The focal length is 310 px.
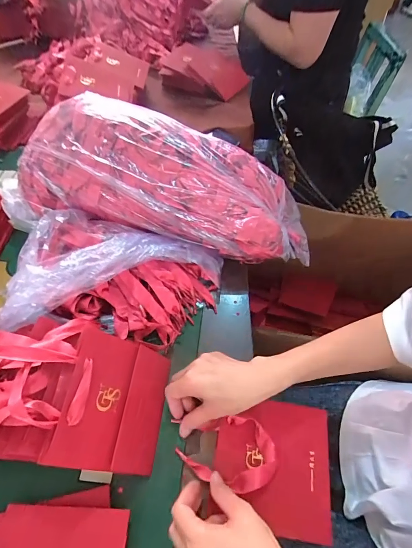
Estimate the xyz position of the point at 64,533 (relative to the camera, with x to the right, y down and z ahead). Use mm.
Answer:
(-151, 277, 337)

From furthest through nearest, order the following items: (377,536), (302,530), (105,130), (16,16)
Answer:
1. (16,16)
2. (105,130)
3. (377,536)
4. (302,530)

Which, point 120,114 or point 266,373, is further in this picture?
point 120,114

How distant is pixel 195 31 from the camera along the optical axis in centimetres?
103.8

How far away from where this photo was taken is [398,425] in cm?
45.3

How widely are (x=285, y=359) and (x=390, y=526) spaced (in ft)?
0.803

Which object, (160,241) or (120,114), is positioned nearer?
(160,241)

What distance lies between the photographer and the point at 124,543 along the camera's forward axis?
1.098 feet

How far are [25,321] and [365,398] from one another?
1.702ft

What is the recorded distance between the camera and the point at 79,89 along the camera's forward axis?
0.677m

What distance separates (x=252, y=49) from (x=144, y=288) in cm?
79.1

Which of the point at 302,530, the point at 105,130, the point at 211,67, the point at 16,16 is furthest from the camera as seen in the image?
the point at 16,16

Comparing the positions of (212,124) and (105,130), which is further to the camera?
(212,124)

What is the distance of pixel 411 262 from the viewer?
78.0 centimetres

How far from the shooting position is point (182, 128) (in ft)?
1.813

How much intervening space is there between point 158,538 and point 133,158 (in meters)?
0.521

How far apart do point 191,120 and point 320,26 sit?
38.8 cm

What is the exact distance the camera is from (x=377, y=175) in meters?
1.246

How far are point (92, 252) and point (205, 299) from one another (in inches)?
7.14

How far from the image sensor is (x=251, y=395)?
0.363 m

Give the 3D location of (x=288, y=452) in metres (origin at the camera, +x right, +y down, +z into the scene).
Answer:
(0.102, 0.221, 0.388)

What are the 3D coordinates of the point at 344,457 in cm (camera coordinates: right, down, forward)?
(20.6, 27.3, 46.3)

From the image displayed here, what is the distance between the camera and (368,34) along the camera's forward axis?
3.223 feet
